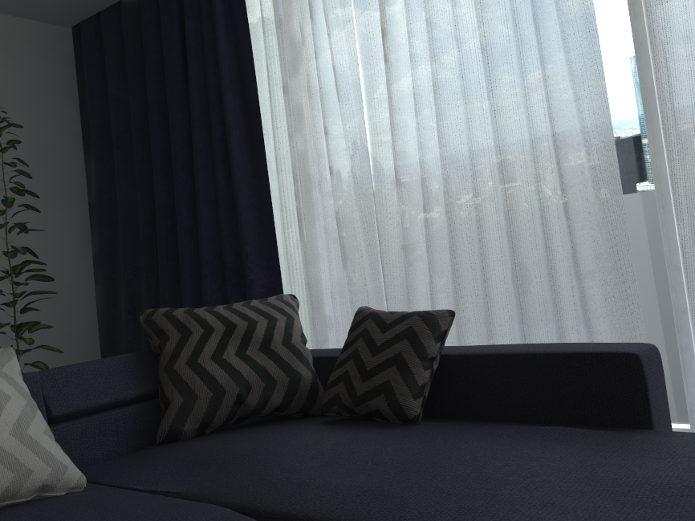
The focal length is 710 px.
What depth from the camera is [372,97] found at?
3.19 meters

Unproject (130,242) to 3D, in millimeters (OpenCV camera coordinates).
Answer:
(-1299, -109, 4286)

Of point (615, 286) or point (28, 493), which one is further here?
point (615, 286)

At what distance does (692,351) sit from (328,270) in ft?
5.31

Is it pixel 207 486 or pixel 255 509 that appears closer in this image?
pixel 255 509

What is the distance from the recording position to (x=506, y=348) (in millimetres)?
2198

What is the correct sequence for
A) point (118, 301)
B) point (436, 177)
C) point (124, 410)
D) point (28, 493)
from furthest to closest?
point (118, 301), point (436, 177), point (124, 410), point (28, 493)

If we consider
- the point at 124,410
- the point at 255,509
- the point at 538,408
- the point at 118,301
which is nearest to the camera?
the point at 255,509

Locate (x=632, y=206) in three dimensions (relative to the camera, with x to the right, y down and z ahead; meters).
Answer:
(1.06, -0.20, 2.61)

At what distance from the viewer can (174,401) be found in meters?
2.35

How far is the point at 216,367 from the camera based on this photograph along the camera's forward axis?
2410mm

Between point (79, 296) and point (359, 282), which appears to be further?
point (79, 296)

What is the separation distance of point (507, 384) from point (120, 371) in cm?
127

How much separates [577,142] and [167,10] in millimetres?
2494

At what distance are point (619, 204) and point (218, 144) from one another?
2109 millimetres

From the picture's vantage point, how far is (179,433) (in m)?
2.33

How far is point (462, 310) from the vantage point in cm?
295

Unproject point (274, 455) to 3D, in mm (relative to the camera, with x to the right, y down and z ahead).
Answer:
(-191, 513, 1926)

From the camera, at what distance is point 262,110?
364 centimetres

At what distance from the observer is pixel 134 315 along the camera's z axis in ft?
14.1

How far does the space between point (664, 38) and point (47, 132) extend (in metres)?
3.57

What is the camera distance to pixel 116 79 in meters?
4.28

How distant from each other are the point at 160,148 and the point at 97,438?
85.2 inches
